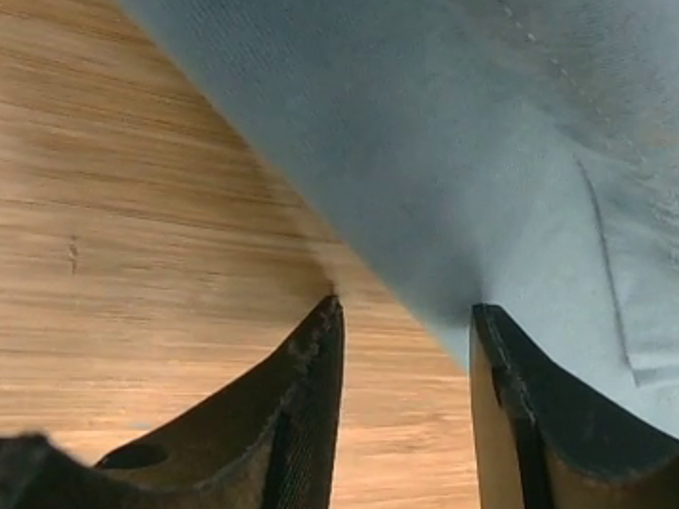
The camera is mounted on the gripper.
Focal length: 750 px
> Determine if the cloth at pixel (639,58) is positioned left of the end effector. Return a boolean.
False
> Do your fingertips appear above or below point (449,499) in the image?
In the image, the fingertips are above point (449,499).
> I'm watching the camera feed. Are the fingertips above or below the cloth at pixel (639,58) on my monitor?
In the picture, the fingertips are below the cloth at pixel (639,58).
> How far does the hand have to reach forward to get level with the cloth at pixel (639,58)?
Something like 0.8 inches.
